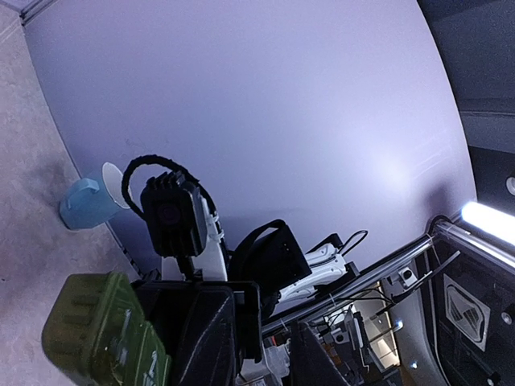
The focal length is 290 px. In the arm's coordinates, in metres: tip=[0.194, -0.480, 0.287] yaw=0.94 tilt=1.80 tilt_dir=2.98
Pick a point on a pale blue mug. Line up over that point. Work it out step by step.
Pale blue mug: pixel (92, 201)
Where the gripper would land: (158, 375)
Gap right in the picture ≈ -0.166 m
Gap up in the picture ≈ 0.269 m
Picture right, in the arm's axes = (cos(yaw), sin(yaw)) = (cos(0.94), sin(0.94)) = (0.590, 0.808)
Picture up, in the arm's axes = (-sin(yaw), cos(yaw)) = (-0.808, 0.590)
Move = gap right × picture right + gap up × picture up = -0.166 × (0.590, 0.808) + 0.269 × (-0.808, 0.590) = (-0.315, 0.025) m
New position = tip + move = (0.194, -0.480) + (-0.315, 0.025) = (-0.121, -0.455) m
Length of the move = √((-0.315)² + 0.025²) = 0.316 m
Lined up already (within 0.02 m)? 0.316 ≥ 0.02, so no
